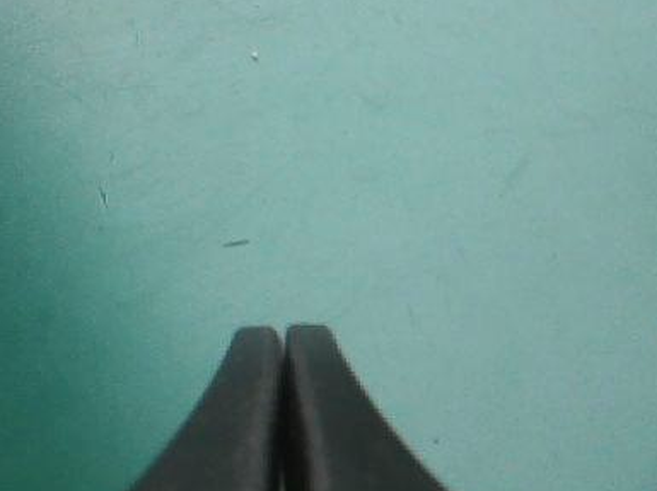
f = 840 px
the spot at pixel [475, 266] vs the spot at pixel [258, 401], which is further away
spot at pixel [475, 266]
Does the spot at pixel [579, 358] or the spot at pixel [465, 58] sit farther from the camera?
spot at pixel [465, 58]
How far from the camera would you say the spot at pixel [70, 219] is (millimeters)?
277
